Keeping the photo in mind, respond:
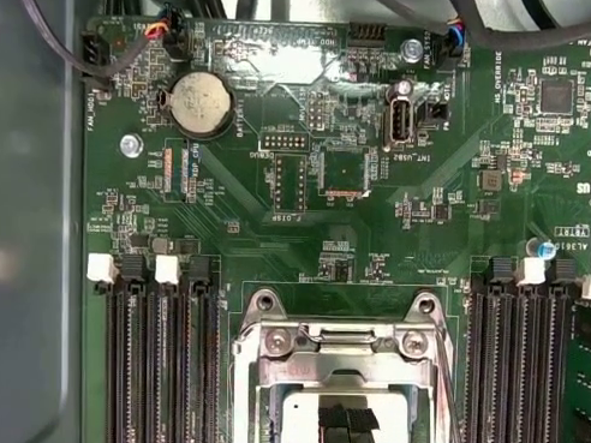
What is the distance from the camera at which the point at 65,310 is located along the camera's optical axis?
0.158 m

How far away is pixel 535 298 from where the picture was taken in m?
0.155

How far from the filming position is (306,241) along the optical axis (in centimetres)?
16.4

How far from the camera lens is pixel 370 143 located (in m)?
0.164

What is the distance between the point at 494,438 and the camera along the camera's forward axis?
0.160 meters

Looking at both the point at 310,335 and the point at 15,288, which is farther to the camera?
the point at 310,335

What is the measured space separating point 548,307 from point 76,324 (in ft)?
0.527

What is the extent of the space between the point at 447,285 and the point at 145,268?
10.1 centimetres

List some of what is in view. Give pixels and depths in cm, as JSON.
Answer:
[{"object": "cpu cover", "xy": [348, 361], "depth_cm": 15.7}]

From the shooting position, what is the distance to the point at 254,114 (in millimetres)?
165

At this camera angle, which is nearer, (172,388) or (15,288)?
(15,288)

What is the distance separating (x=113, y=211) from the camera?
16.5 cm

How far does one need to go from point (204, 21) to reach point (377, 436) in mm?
152

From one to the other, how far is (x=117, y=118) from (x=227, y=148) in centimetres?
3.9

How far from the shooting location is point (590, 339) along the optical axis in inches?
5.68

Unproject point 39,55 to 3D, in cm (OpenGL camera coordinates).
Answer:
(-7.4, 4.8, -14.3)

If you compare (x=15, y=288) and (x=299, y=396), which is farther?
(x=299, y=396)

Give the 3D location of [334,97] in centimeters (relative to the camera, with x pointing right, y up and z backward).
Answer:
(1.4, 4.2, -16.4)
